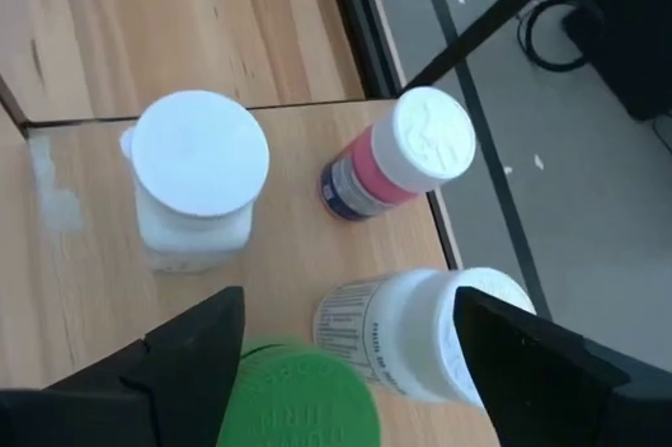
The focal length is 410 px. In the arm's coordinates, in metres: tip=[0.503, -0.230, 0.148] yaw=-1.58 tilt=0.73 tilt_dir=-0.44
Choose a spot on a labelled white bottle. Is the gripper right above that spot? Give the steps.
Labelled white bottle: at (422, 337)
Where the gripper would land: (267, 323)
Gap right in the picture ≈ 0.029 m
Gap up in the picture ≈ -0.009 m
Picture right, in the arm's axes = (cos(yaw), sin(yaw)) = (cos(-1.58), sin(-1.58)) = (-0.009, -1.000)
Picture up, in the arm's axes = (-sin(yaw), cos(yaw)) = (1.000, -0.009)
Move = gap right * picture right + gap up * picture up = 0.029 * (-0.009, -1.000) + (-0.009) * (1.000, -0.009) = (-0.009, -0.029) m
Target = tip + move = (0.503, -0.230) + (-0.009, -0.029) = (0.494, -0.259) m
Distance to move = sqrt((-0.009)^2 + (-0.029)^2) = 0.030 m
Lined up (within 0.02 m)? 0.030 >= 0.02, so no
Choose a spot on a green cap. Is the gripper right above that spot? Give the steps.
Green cap: at (297, 400)
Where the gripper would land: (267, 323)
Gap right in the picture ≈ -0.016 m, ignoring height (the point only appears right of the landing spot because of the viewpoint)
Gap up in the picture ≈ -0.024 m
Picture right, in the arm's axes = (cos(yaw), sin(yaw)) = (cos(-1.58), sin(-1.58)) = (-0.009, -1.000)
Picture up, in the arm's axes = (-sin(yaw), cos(yaw)) = (1.000, -0.009)
Move = gap right * picture right + gap up * picture up = -0.016 * (-0.009, -1.000) + (-0.024) * (1.000, -0.009) = (-0.024, 0.016) m
Target = tip + move = (0.503, -0.230) + (-0.024, 0.016) = (0.479, -0.214) m
Distance to move = sqrt((-0.024)^2 + 0.016^2) = 0.029 m
Lined up (within 0.02 m)? 0.029 >= 0.02, so no
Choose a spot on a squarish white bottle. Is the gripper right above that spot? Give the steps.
Squarish white bottle: at (194, 178)
Where the gripper would land: (267, 323)
Gap right in the picture ≈ -0.043 m
Gap up in the picture ≈ 0.034 m
Picture right, in the arm's axes = (cos(yaw), sin(yaw)) = (cos(-1.58), sin(-1.58)) = (-0.009, -1.000)
Picture up, in the arm's axes = (-sin(yaw), cos(yaw)) = (1.000, -0.009)
Move = gap right * picture right + gap up * picture up = -0.043 * (-0.009, -1.000) + 0.034 * (1.000, -0.009) = (0.034, 0.043) m
Target = tip + move = (0.503, -0.230) + (0.034, 0.043) = (0.537, -0.187) m
Distance to move = sqrt(0.034^2 + 0.043^2) = 0.055 m
Lined up (within 0.02 m)? 0.055 >= 0.02, so no
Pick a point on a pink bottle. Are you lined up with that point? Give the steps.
Pink bottle: at (402, 151)
Where the gripper would land: (267, 323)
Gap right in the picture ≈ 0.030 m
Gap up in the picture ≈ 0.059 m
Picture right, in the arm's axes = (cos(yaw), sin(yaw)) = (cos(-1.58), sin(-1.58)) = (-0.009, -1.000)
Picture up, in the arm's axes = (-sin(yaw), cos(yaw)) = (1.000, -0.009)
Move = gap right * picture right + gap up * picture up = 0.030 * (-0.009, -1.000) + 0.059 * (1.000, -0.009) = (0.059, -0.031) m
Target = tip + move = (0.503, -0.230) + (0.059, -0.031) = (0.562, -0.261) m
Distance to move = sqrt(0.059^2 + (-0.031)^2) = 0.067 m
Lined up (within 0.02 m)? 0.067 >= 0.02, so no
